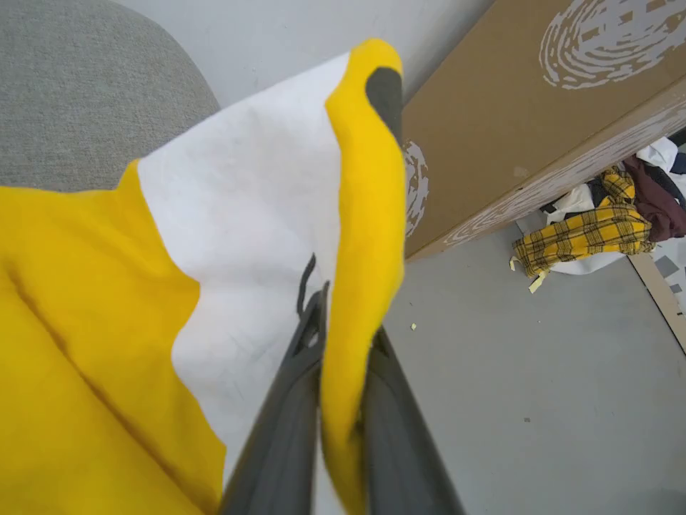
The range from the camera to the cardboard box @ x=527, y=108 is 50.0 centimeters.
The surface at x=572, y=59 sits 44.4 centimeters from the camera.
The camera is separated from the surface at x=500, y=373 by 80.1 centimeters.
